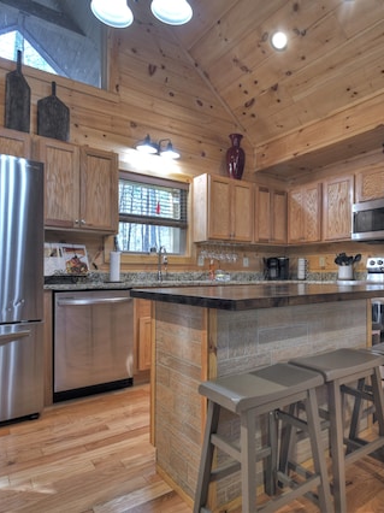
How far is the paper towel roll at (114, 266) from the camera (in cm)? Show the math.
Endpoints: (115, 250), (114, 282)
True size ≈ 30.4 cm
Apparent size = √((115 − 114)² + (282 − 250)²) = 32 px
Focal length ≈ 360 px
Distance from the camera = focal length × true size ÷ apparent size = 360 × 30.4 ÷ 32 = 342.0 cm
